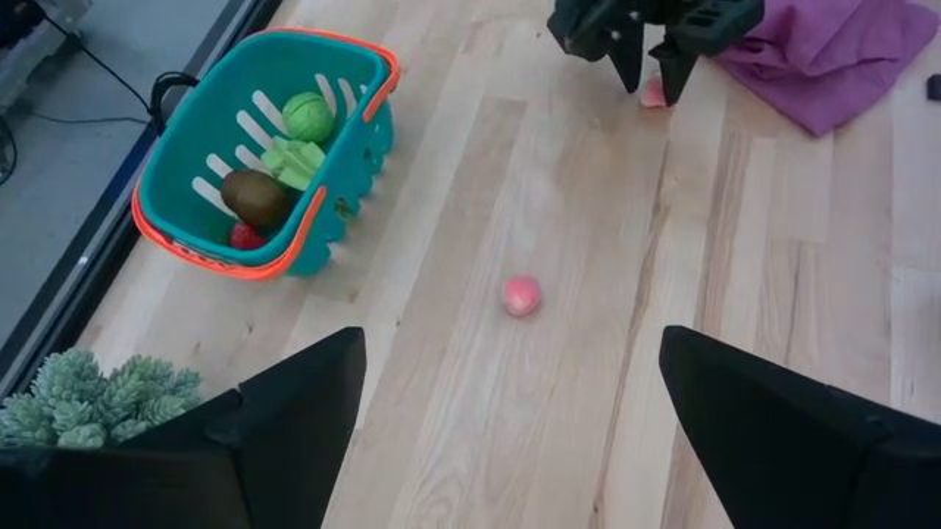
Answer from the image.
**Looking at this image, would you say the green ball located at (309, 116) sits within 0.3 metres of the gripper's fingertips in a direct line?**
Nope.

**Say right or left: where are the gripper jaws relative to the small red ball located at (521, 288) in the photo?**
left

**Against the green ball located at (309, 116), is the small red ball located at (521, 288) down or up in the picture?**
down

